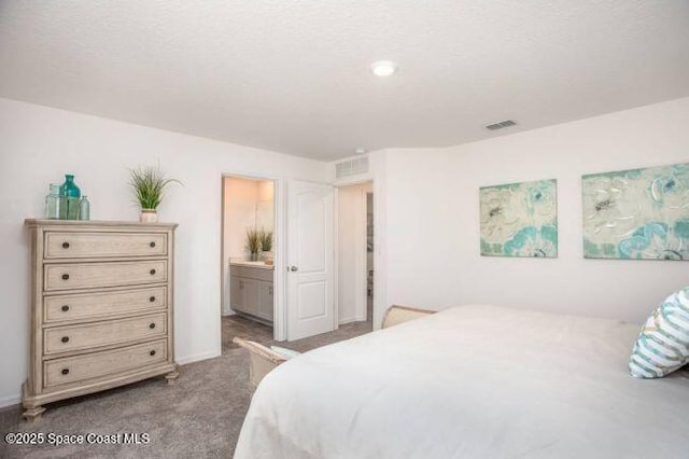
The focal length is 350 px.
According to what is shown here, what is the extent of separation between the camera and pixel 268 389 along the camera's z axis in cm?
144

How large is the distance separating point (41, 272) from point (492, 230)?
402 centimetres

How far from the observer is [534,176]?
352 cm

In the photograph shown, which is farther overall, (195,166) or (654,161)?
(195,166)

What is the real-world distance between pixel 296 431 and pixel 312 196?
357 cm

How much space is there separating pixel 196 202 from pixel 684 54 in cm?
402

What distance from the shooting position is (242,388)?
293cm

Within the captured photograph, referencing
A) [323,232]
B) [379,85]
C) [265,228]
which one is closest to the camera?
[379,85]

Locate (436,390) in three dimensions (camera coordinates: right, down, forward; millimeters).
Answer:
(323, 565, 1219)

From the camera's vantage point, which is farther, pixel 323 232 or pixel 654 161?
pixel 323 232

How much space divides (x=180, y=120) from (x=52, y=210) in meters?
1.24

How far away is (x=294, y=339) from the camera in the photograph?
4.36 metres

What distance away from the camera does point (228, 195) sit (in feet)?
19.2

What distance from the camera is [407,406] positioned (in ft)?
3.81

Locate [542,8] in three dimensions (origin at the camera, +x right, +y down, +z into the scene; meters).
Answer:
(0.94, -1.05, 1.65)

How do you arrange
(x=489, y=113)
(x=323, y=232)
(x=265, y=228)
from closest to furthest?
1. (x=489, y=113)
2. (x=323, y=232)
3. (x=265, y=228)

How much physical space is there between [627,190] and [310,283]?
346cm

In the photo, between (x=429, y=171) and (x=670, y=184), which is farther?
(x=429, y=171)

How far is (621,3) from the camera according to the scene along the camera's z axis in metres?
1.63

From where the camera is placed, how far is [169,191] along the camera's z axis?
351cm

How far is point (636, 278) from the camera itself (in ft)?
9.60

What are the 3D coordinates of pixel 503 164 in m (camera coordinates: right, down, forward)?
(1.72, -0.70, 3.76)

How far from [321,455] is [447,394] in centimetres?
49
